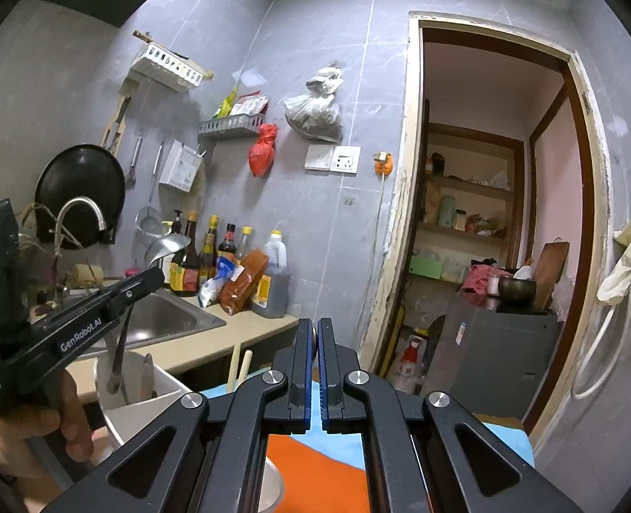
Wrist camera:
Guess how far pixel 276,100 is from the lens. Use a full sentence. Seen from the camera, pixel 276,100 lies at a depth of 859mm.
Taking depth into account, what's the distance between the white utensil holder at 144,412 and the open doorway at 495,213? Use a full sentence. The real-world distance between the white utensil holder at 144,412 and the open doorway at 495,213 is approximately 2225mm.
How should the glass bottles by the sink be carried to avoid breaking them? Upright, with a firm but gentle grip
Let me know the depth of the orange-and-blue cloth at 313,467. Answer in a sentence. The distance from the camera to the orange-and-blue cloth at 313,467 comes out to 226mm.
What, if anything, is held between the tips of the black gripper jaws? Nothing
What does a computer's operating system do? It manages the hardware and lets other programs run.
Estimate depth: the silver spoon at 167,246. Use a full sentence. The estimated depth of the silver spoon at 167,246 from the camera is 190mm.
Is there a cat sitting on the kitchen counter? No
